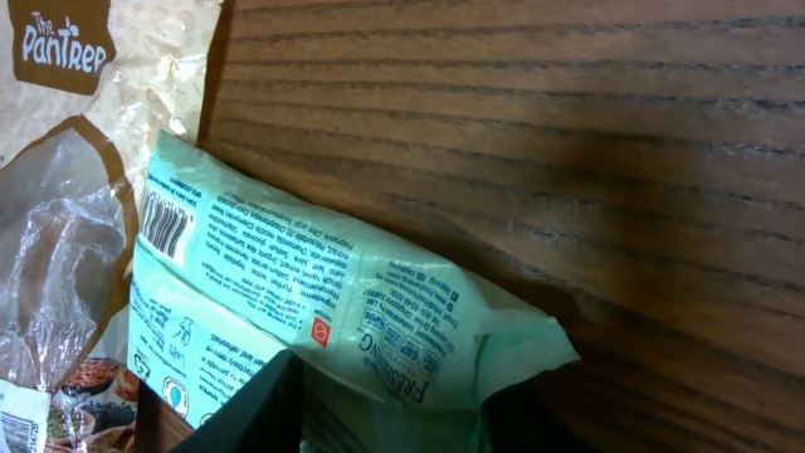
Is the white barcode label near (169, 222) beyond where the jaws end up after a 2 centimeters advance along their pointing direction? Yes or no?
Yes.
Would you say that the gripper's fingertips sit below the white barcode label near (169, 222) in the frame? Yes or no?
Yes.
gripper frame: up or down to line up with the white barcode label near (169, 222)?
For pointing at the white barcode label near (169, 222), the required vertical shift in the end effector's frame is up.
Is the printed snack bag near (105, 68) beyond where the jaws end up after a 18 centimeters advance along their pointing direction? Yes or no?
No.
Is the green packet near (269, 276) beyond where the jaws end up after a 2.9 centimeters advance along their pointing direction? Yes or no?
No.
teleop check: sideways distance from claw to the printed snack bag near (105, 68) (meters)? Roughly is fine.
It's 0.10 meters to the left.
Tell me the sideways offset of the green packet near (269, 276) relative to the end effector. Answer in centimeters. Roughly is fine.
For the green packet near (269, 276): 3 centimeters to the left.
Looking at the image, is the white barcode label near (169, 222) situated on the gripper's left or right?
I'd say left.
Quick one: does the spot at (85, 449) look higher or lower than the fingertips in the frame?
In the frame, the spot at (85, 449) appears lower than the fingertips.
